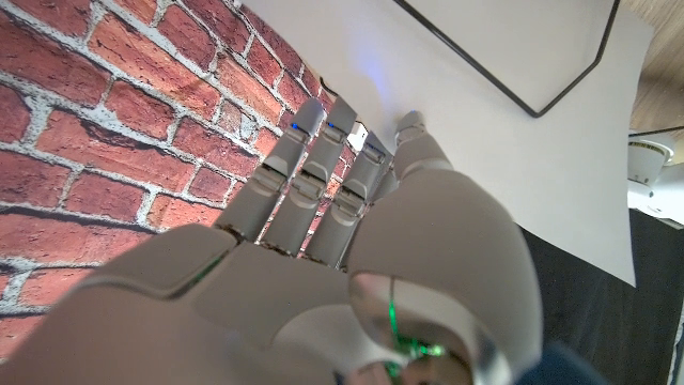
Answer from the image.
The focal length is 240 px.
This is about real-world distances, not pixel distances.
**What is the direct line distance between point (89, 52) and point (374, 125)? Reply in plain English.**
The estimated distance from point (374, 125) to point (89, 52) is 44.1 cm.

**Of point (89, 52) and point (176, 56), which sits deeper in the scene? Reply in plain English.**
Of point (89, 52) and point (176, 56), the one sitting further away is point (176, 56).

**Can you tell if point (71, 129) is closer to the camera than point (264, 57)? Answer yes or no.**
Yes.

